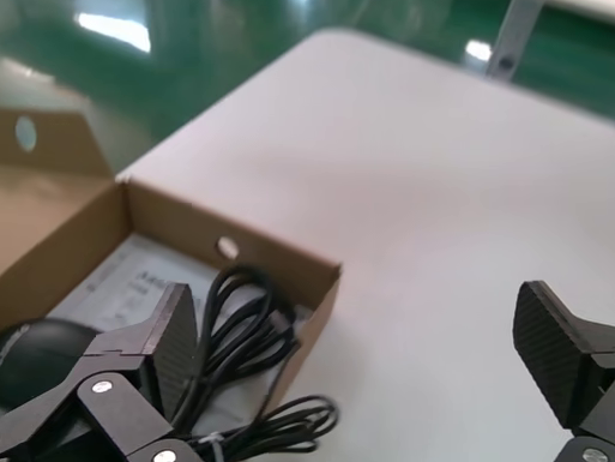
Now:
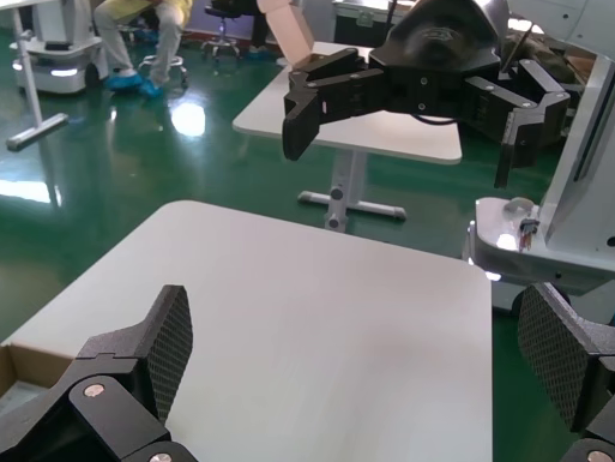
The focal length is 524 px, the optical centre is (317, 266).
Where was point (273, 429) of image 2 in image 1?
[491, 364]
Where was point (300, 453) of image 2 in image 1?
[534, 408]
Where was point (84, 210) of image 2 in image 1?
[182, 59]
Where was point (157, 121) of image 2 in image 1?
out of view
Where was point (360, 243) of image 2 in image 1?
[575, 119]
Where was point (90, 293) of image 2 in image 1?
[224, 131]
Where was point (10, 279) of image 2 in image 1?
[106, 121]
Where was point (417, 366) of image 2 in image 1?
out of view
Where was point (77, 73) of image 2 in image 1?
out of view
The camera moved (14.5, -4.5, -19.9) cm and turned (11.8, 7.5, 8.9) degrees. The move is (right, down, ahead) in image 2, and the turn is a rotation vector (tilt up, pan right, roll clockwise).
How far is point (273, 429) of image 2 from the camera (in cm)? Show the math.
Match in image 1: (491, 364)
Lens distortion: small
With the camera's turn undone = (491, 364) rotated by (-11.8, -7.5, -8.9) degrees = (447, 451)
Shift in x = 447 - 273 = 174 px
Pixels from centre = 447 - 317 = 130 px
Depth = (focal length · move right - pixels from centre · move ahead) / shift = (524 · 14.5 - 130 · (-19.9)) / 174 = (7598 - (-2587)) / 174 = 10185 / 174 = 58.5 cm
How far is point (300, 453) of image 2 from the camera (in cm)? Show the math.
Match in image 1: (534, 408)
Lens distortion: small
With the camera's turn undone = (534, 408) rotated by (-11.8, -7.5, -8.9) degrees = (498, 490)
Shift in x = 498 - 300 = 198 px
Pixels from centre = 498 - 317 = 181 px
Depth = (focal length · move right - pixels from centre · move ahead) / shift = (524 · 14.5 - 181 · (-19.9)) / 198 = (7598 - (-3601.9)) / 198 = 11199.9 / 198 = 56.6 cm
